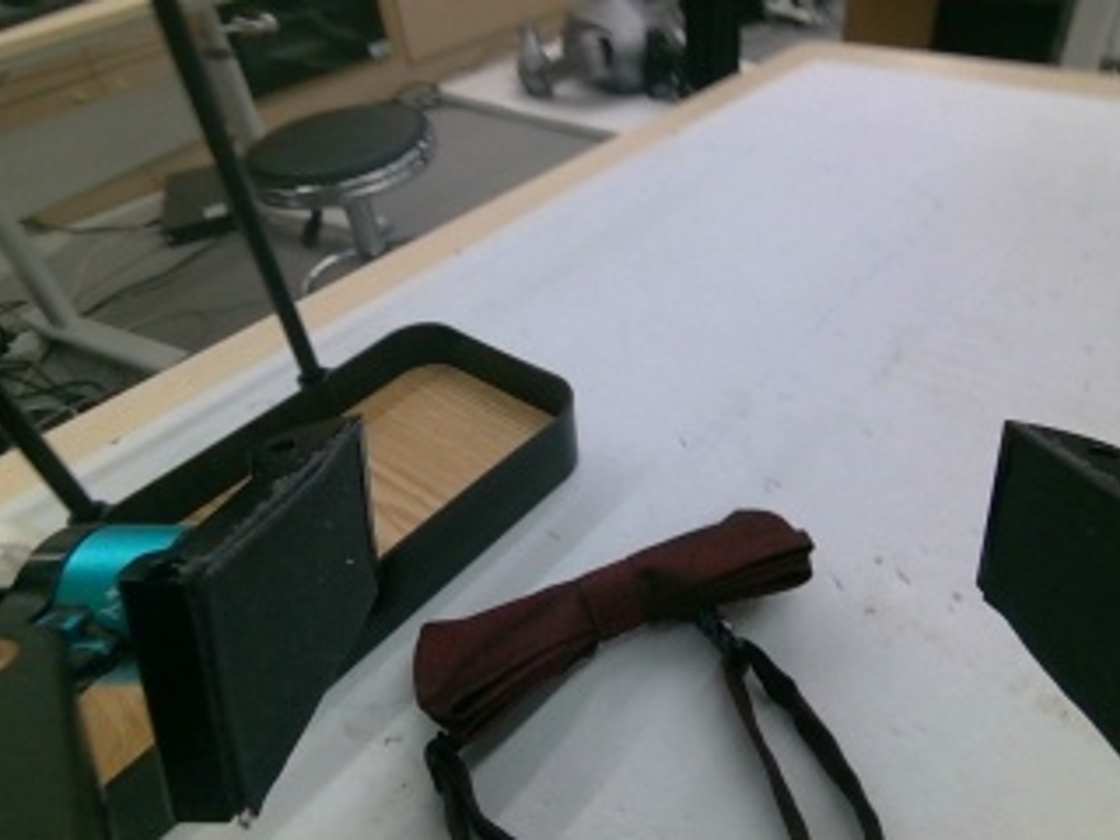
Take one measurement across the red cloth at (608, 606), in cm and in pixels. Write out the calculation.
Real span ≈ 11.5 cm
Endpoints: (418, 694), (787, 525)
Span in pixels = √((787 − 418)² + (694 − 525)²) = 406 px
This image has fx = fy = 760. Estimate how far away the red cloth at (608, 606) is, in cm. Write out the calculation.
Distance from the camera = focal length × real span / span in pixels = 760 × 11.5 / 406 = 21.5 cm
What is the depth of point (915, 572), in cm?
24.3
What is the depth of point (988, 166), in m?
0.46
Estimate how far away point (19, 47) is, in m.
1.04
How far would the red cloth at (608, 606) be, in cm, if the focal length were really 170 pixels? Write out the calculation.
Distance from the camera = focal length × real span / span in pixels = 170 × 11.5 / 406 = 4.8 cm
